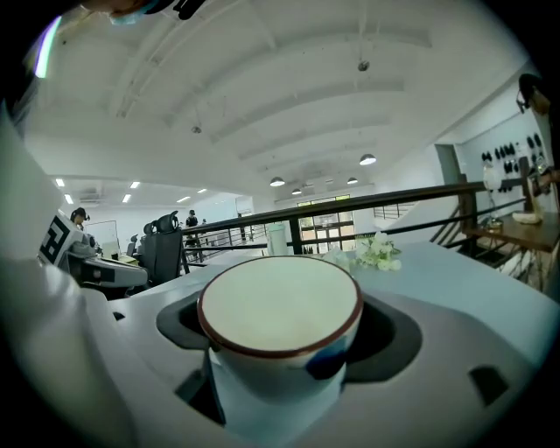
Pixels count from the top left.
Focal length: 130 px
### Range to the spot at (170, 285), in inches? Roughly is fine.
17

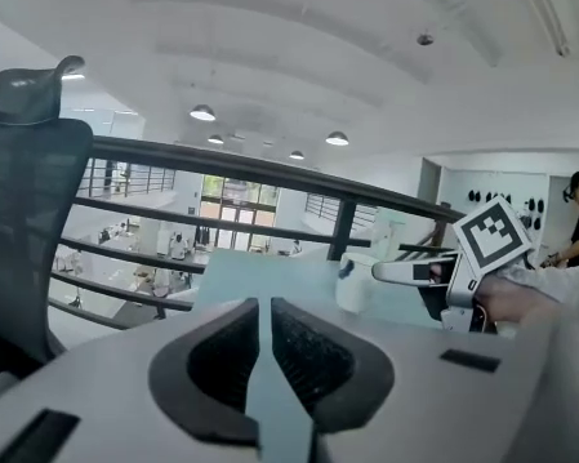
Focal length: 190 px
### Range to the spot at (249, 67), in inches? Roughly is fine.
125

